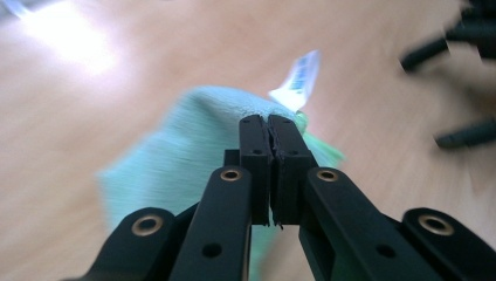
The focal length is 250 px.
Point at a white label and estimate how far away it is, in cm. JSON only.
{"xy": [300, 80], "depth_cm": 26.0}
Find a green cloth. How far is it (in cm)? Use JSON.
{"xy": [187, 141], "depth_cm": 21.6}
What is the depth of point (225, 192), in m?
0.070
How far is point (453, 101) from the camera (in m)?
0.252
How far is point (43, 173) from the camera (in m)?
0.202
